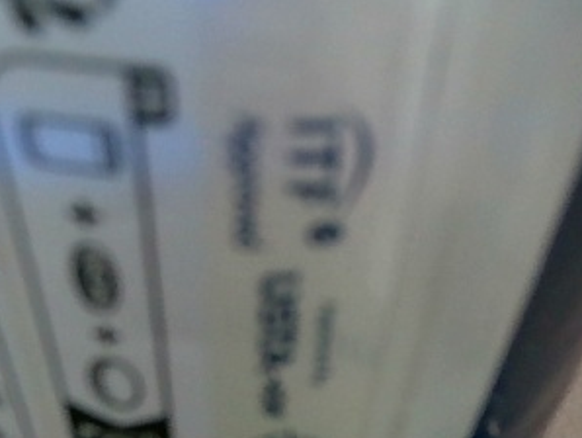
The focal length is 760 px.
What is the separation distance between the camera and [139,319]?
0.190 ft

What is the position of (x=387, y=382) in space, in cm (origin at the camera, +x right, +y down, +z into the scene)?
(0.9, 1.5, 6.7)

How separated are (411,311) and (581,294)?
0.177 feet

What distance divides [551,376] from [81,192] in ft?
0.282

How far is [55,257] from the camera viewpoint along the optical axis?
0.056 metres

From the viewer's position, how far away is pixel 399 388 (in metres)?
0.068

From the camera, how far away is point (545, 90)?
6.7 cm

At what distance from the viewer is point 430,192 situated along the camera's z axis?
0.064 metres

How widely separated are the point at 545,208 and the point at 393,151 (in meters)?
0.020

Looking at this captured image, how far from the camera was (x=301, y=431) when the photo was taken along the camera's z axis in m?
0.065

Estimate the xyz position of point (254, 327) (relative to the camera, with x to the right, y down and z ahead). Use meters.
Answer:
(-0.003, 0.009, 0.060)

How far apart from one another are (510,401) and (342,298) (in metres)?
0.037

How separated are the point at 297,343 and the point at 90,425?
0.018m

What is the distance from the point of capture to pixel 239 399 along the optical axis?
6.2 cm

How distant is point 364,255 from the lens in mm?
62

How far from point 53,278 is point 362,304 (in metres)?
0.025

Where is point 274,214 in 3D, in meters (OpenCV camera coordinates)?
(-0.001, 0.000, 0.059)

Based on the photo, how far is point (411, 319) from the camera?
6.6 cm
